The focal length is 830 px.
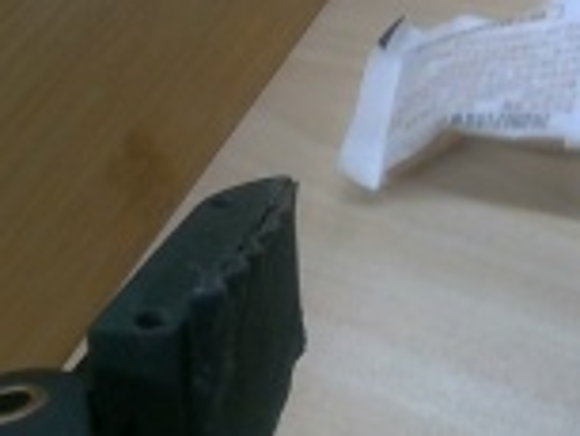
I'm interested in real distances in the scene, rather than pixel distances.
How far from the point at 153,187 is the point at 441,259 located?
0.209 ft

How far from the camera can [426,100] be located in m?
0.163

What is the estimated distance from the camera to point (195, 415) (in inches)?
2.86

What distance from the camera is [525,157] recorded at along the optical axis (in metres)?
0.167

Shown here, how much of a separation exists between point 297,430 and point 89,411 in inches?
3.47

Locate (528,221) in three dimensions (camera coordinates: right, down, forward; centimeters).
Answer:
(4.8, 0.1, 15.9)

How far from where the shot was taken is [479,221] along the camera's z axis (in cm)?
16.3

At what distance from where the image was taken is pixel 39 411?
6.9cm

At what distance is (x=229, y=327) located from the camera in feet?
0.255

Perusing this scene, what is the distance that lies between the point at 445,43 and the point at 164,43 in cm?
5.8

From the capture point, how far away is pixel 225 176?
0.634 ft

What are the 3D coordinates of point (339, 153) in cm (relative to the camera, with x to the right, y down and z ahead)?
(1.2, -1.4, 18.6)

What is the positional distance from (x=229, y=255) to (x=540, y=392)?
0.266 ft

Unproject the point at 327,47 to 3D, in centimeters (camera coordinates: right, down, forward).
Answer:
(1.0, -4.2, 20.5)

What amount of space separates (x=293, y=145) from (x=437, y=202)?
0.128ft

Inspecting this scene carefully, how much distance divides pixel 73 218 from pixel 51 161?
0.53 inches

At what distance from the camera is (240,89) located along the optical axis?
0.197 m

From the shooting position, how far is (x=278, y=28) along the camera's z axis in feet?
0.660
